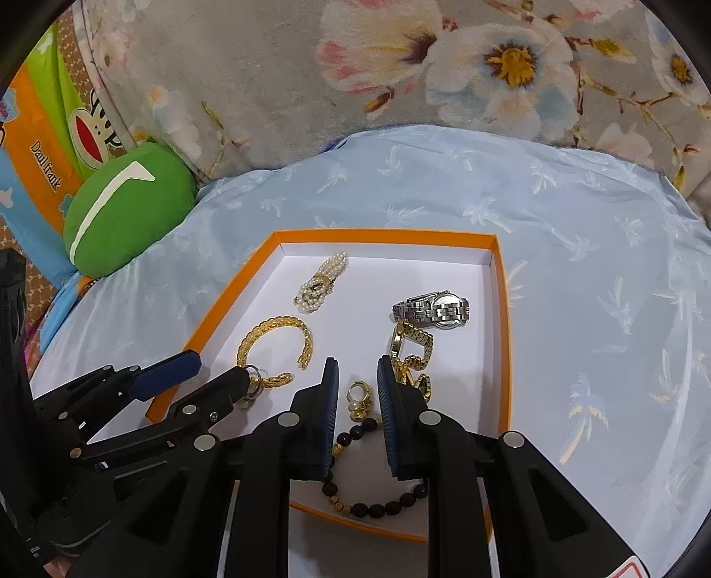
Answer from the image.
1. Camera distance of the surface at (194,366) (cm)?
15.7 cm
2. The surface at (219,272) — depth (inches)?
11.2 in
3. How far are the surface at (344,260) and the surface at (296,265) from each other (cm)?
5.3 cm
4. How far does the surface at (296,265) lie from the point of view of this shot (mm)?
264 mm
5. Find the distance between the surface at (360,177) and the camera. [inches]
12.9 in
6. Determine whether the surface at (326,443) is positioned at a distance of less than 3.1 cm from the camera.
Nope
